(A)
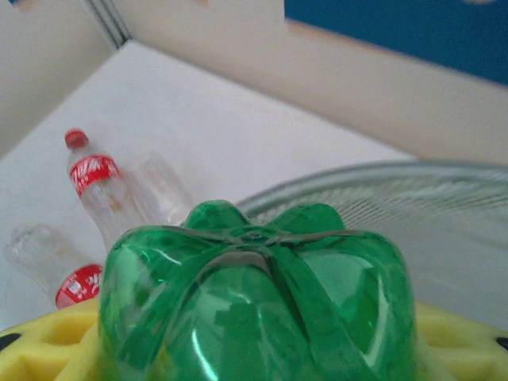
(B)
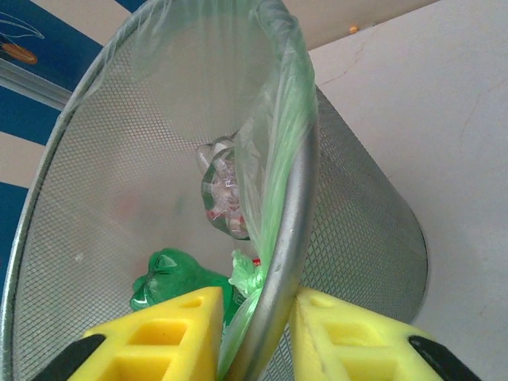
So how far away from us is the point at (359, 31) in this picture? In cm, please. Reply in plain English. Around 44.5 cm.
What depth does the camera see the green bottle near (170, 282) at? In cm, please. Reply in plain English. Looks like 24.1 cm.
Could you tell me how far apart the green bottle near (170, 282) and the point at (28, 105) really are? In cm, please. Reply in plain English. I get 71.5 cm.
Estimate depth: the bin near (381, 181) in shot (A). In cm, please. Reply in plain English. 12.6 cm or so.
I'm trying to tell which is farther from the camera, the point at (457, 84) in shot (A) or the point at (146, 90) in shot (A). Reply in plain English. I'd go with the point at (146, 90) in shot (A).
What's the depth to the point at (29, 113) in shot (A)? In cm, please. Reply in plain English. Close to 57.5 cm.
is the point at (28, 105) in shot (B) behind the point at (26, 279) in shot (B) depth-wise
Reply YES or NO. YES
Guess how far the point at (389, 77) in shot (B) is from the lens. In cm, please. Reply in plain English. Around 38.2 cm.
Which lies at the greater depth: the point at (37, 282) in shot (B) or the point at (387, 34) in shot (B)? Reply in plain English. The point at (387, 34) in shot (B) is the farther one.
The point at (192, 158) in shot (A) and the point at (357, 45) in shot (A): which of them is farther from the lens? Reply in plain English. The point at (192, 158) in shot (A) is farther.
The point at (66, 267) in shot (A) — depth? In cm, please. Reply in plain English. The point at (66, 267) in shot (A) sits about 40.9 cm away.
